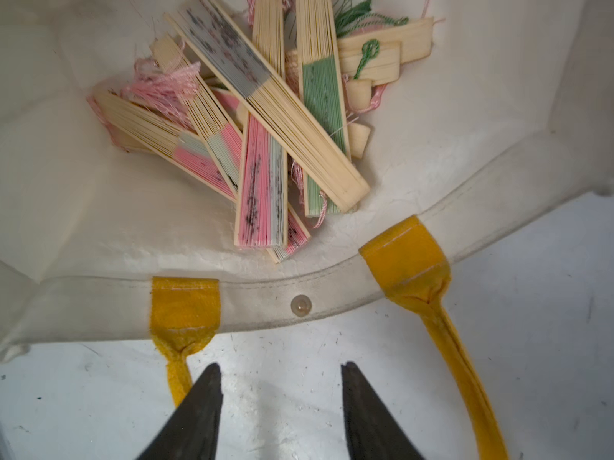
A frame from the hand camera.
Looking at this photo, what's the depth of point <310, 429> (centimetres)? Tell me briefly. Roughly 17.3 cm from the viewpoint.
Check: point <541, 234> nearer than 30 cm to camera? Yes
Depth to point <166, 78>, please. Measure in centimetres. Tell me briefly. Estimated at 18.8 cm.
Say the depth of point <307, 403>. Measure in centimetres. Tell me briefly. Point <307, 403> sits about 17.8 cm away.
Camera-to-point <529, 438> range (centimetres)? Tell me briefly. 15.2 cm.
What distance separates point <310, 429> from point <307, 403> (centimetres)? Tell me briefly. Approximately 1.4 cm.
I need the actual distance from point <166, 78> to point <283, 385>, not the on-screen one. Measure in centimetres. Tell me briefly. I'd say 23.0 cm.
